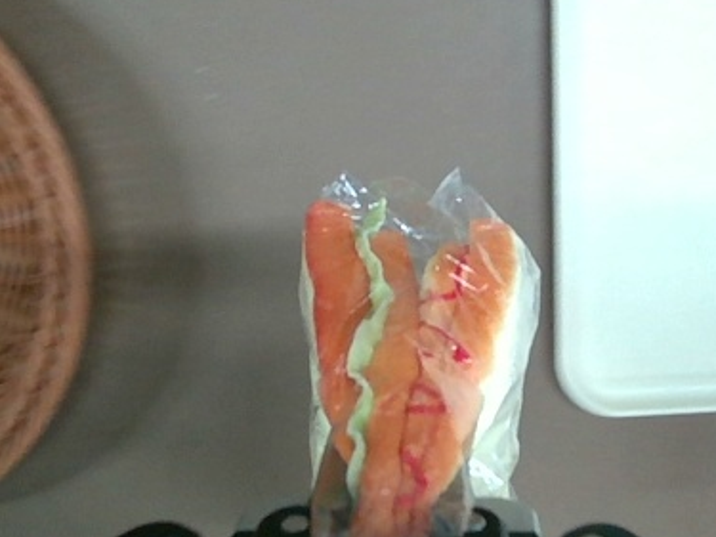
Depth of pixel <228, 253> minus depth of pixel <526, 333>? 23.5 centimeters
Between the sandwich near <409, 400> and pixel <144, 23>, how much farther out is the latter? 24.5 centimeters
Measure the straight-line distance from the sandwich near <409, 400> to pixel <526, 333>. 4.4 centimeters
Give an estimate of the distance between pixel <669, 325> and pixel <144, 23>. 31.4 centimeters
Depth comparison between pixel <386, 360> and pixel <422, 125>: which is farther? pixel <422, 125>
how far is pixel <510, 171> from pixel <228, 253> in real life 15.5 centimeters
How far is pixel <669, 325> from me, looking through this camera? 38.3 centimeters
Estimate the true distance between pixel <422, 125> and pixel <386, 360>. 25.1 centimeters
